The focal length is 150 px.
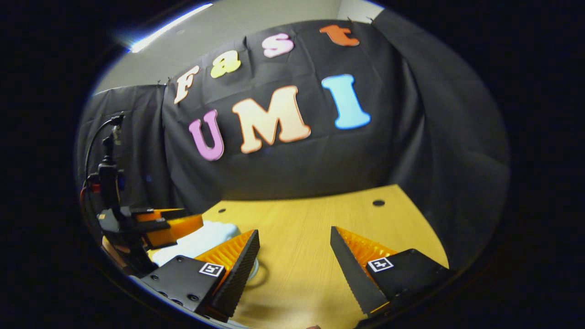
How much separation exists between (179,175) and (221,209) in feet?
1.597

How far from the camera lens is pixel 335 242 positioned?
0.131 m

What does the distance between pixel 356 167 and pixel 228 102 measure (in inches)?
31.76

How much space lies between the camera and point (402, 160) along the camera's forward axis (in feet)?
2.166

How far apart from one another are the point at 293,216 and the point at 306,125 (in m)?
0.480

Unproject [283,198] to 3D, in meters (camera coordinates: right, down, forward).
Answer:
(-0.051, 0.191, 0.797)

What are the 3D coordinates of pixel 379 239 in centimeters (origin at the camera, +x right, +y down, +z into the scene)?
(27.6, 25.7, 35.5)

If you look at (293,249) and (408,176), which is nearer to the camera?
(293,249)

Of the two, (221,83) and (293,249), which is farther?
(221,83)

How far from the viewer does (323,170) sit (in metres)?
0.705

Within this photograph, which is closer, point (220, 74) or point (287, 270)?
point (287, 270)

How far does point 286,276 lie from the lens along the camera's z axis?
12.03 inches

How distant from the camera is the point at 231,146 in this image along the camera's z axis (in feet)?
2.473

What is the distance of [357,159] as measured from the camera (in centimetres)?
66.2

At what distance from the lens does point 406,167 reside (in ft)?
2.166

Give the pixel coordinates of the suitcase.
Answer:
(201, 239)

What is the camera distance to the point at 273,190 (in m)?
0.786

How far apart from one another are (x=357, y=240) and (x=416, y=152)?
0.860 m
